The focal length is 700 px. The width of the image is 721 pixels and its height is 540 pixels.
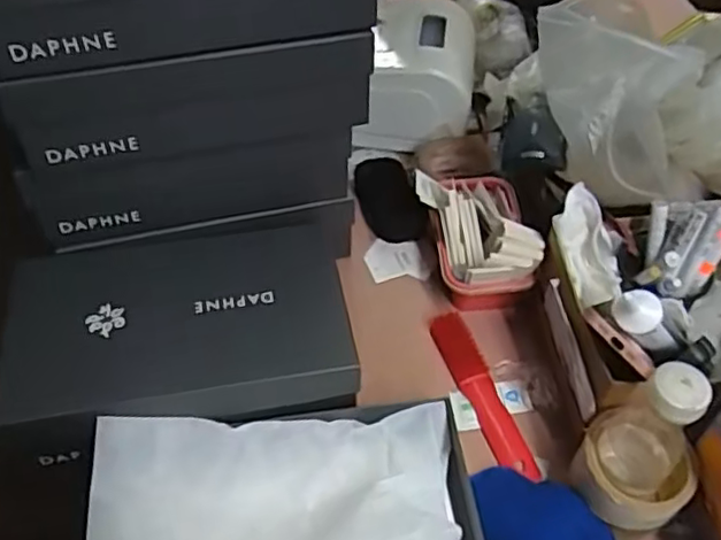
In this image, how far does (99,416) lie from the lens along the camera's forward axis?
1.873ft

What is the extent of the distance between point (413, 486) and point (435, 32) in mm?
577

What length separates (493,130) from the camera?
3.095ft

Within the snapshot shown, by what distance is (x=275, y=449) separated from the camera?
606mm

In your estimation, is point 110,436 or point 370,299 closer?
point 110,436

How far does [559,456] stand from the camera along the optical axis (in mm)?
656

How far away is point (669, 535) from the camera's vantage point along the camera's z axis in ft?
1.947

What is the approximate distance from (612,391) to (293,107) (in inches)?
14.23

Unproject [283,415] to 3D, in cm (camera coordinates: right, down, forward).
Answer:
(-6.8, 12.9, 61.7)

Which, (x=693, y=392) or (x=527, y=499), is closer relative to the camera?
(x=693, y=392)

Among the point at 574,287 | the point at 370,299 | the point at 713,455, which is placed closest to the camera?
the point at 713,455

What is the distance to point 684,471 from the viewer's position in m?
0.533

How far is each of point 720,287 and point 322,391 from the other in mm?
425

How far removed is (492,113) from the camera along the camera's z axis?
940 mm

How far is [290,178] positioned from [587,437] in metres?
0.360

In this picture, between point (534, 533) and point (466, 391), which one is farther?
point (466, 391)

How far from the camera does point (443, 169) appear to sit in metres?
0.889

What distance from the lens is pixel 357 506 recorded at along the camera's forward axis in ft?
1.856

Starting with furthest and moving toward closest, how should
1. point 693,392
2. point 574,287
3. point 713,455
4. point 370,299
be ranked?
point 370,299 → point 574,287 → point 713,455 → point 693,392

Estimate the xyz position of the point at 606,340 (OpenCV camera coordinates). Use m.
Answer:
(0.197, 0.057, 0.554)

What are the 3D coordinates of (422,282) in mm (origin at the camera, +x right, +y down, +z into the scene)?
(70, 14, 781)

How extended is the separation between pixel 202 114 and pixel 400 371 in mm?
317

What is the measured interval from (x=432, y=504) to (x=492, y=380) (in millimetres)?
160
